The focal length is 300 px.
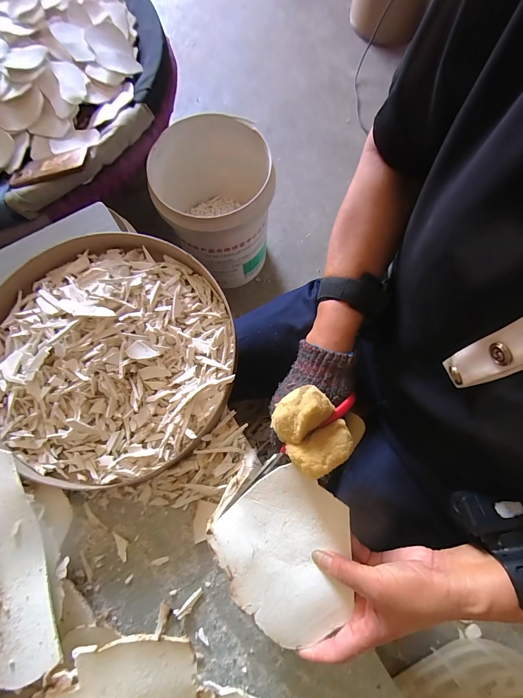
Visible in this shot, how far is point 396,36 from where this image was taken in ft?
3.696

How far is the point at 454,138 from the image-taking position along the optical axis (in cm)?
21.1

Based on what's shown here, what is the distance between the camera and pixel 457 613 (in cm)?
21.8

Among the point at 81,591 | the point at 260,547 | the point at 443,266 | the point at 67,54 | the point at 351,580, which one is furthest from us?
the point at 67,54

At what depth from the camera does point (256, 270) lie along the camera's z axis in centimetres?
98.4

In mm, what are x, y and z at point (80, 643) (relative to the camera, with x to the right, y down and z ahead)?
(-175, 285, 269)

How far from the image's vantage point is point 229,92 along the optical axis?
3.831 ft

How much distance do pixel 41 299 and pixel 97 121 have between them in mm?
531

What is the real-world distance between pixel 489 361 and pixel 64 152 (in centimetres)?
82.0

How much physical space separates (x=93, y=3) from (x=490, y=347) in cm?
112.3

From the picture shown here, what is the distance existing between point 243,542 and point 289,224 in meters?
1.008

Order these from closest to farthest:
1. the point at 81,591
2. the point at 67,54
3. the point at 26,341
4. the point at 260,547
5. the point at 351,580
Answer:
the point at 351,580 → the point at 260,547 → the point at 81,591 → the point at 26,341 → the point at 67,54

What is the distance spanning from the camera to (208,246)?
80.1 cm

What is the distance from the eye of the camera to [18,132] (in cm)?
66.8

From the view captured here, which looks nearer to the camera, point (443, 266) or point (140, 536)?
point (443, 266)

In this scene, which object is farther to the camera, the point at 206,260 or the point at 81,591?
the point at 206,260

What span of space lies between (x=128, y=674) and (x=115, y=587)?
0.293 ft

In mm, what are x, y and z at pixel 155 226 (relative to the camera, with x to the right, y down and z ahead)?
(-360, -409, 1072)

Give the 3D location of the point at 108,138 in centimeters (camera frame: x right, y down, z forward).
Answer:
(-31.0, -42.3, 65.7)

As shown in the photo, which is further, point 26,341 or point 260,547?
point 26,341

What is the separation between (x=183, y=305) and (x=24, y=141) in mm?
603

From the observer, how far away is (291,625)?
26.3cm

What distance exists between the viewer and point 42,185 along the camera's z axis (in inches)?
24.60
